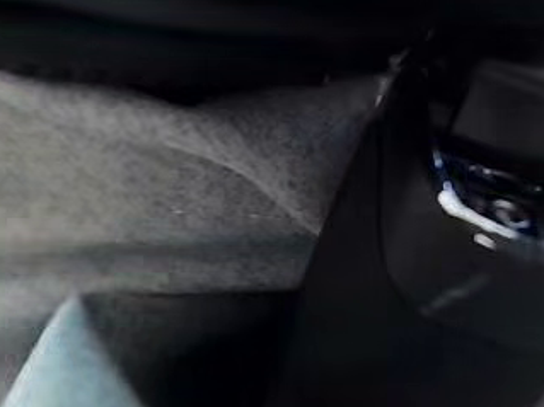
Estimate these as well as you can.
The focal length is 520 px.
Let me know whether the surface at <253, 57> is farther from the camera than 200 mm. (Y/N)
N

Estimate depth: the surface at <425, 70>. Use millimeters. Reply in plain English.
It's about 65 mm away.

Tell me if the surface at <185, 278> is nearer to the camera than 48 mm. (Y/N)
N

How much distance lies between the surface at <253, 57> and the surface at <425, 70>, point to point? Use millimeters. Reply in plain English.
Looks like 22 mm.

Let me check the distance from the surface at <294, 120> to the surface at <347, 121>. Use millimeters. Reply in plain English.
Looks like 8 mm.

What depth would a depth sensor at the camera report for the surface at <101, 399>? Use millimeters. Reply in plain English.
Maybe 73 mm.

